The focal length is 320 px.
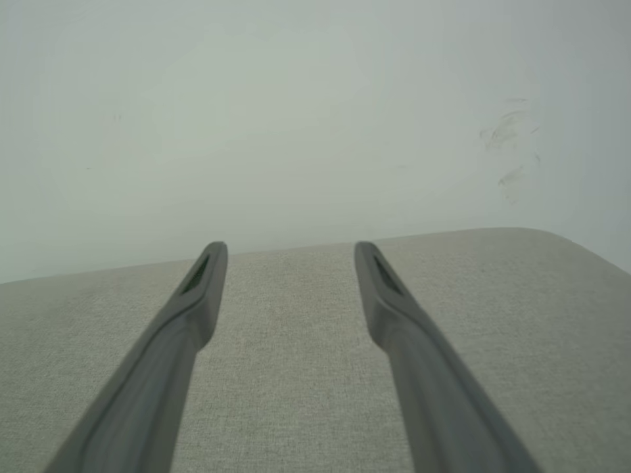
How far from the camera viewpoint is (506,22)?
0.549 m

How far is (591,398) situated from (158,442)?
1.005 ft

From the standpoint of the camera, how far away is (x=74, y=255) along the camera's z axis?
2.403 feet

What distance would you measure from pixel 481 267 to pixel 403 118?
13.00 inches

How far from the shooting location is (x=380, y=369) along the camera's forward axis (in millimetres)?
276

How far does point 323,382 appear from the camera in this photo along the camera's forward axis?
0.269 m

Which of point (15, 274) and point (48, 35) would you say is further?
point (15, 274)

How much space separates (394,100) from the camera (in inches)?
23.56

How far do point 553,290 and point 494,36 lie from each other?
45.0 cm

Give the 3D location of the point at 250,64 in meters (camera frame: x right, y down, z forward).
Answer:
(-0.119, -0.317, 0.572)

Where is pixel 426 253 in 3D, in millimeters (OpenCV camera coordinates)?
(152, 24, 455)

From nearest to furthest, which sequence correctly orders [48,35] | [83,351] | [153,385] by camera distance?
1. [153,385]
2. [83,351]
3. [48,35]

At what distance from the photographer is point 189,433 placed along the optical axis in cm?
23.5

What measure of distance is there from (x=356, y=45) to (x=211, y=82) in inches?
10.75

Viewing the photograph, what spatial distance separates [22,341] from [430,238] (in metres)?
0.569

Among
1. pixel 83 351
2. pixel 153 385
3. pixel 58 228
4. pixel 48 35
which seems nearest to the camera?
pixel 153 385

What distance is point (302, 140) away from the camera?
0.627 meters

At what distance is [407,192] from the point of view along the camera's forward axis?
669 millimetres

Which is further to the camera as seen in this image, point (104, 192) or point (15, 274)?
point (15, 274)

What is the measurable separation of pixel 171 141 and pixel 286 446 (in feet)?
1.950

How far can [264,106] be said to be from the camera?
601mm

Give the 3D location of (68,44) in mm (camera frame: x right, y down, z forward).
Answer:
(-471, -370, 550)

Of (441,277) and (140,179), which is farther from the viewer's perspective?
(140,179)
